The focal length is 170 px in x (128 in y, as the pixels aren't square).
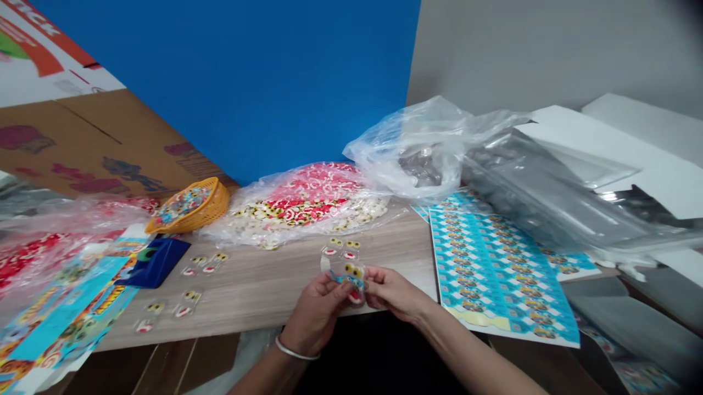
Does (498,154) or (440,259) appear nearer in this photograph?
(440,259)

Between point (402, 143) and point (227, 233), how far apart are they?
0.646 metres

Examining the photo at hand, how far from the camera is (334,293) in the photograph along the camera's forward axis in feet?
0.815

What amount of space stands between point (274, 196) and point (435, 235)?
20.59 inches

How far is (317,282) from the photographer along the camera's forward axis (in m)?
0.287

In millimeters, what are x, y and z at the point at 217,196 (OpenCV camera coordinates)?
(-398, -3, 531)

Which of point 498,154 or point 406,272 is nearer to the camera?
point 406,272

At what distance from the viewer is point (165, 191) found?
0.706 metres

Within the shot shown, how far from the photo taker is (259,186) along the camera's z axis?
1.876 feet

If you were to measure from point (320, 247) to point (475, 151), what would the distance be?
0.614 metres

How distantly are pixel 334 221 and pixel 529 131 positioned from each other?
67.9 cm

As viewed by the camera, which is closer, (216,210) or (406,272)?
(406,272)

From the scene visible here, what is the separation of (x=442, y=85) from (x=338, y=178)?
3.017ft

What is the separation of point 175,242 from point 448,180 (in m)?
0.867

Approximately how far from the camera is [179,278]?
46.3 cm

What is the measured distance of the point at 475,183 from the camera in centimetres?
53.8

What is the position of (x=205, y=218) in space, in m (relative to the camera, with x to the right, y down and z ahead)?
(-0.420, 0.087, 0.510)

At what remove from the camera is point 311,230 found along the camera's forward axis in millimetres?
484

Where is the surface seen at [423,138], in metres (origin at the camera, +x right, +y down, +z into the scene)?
(0.238, -0.238, 0.525)

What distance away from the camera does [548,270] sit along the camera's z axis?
1.231 feet

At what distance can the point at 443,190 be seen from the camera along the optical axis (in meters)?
0.482
